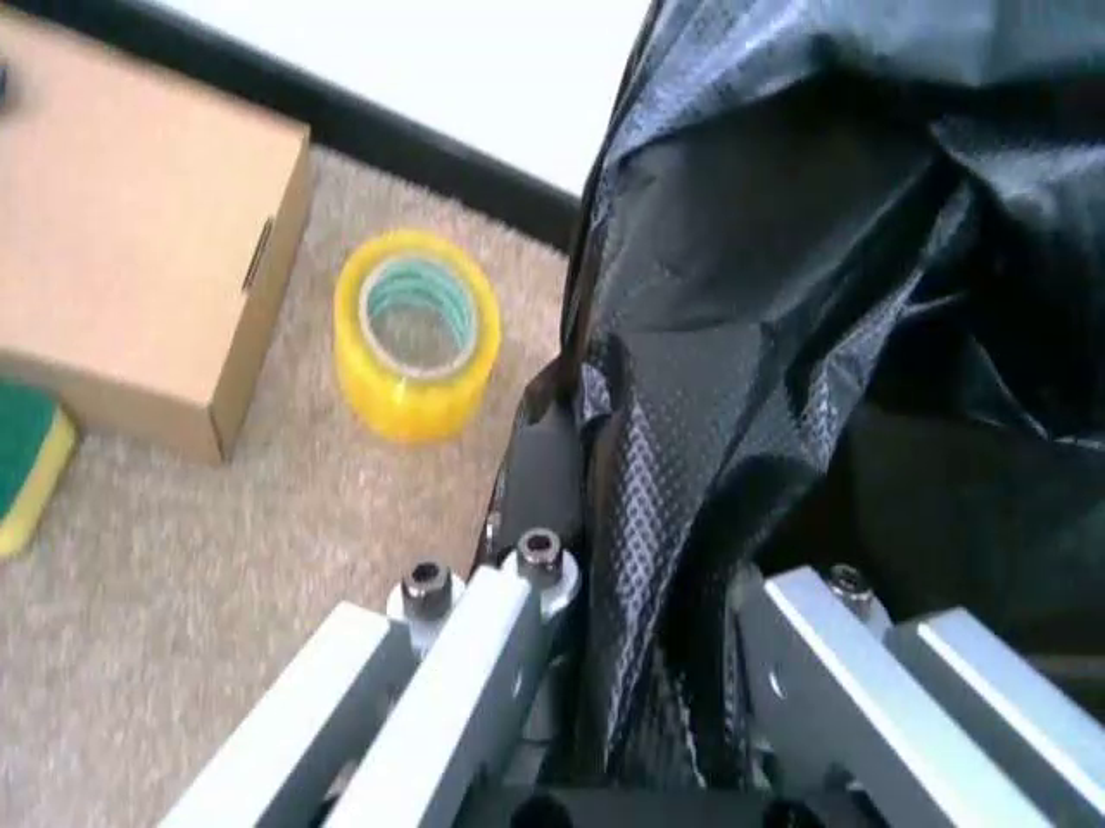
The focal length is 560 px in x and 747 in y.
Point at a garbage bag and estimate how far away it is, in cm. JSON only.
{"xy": [781, 125], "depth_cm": 11.6}
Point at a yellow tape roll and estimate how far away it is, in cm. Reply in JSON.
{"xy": [408, 401], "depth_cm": 37.5}
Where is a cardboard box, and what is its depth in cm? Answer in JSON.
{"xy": [156, 194], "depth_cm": 34.9}
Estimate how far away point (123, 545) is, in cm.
31.5
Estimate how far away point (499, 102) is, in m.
0.445
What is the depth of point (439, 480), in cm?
39.9
